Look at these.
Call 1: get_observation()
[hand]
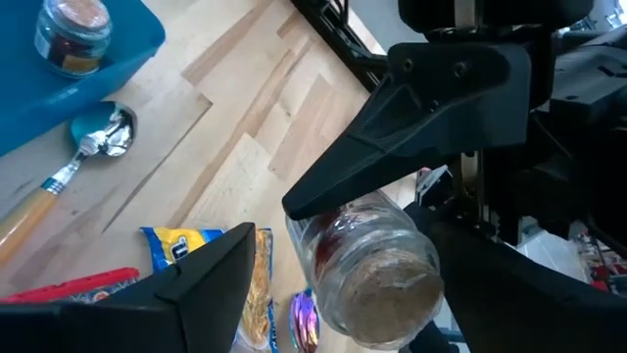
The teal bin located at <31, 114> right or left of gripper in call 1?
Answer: left
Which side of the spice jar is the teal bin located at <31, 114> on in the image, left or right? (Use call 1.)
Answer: left
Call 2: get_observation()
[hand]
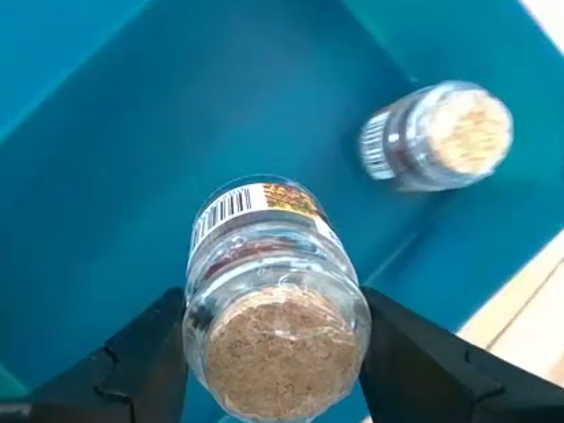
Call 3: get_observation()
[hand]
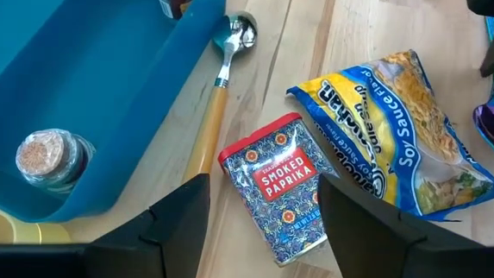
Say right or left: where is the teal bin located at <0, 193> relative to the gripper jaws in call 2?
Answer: left
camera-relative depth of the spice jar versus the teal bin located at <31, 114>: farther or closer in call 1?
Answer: closer
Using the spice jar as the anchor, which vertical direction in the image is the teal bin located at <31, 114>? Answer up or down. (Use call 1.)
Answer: up
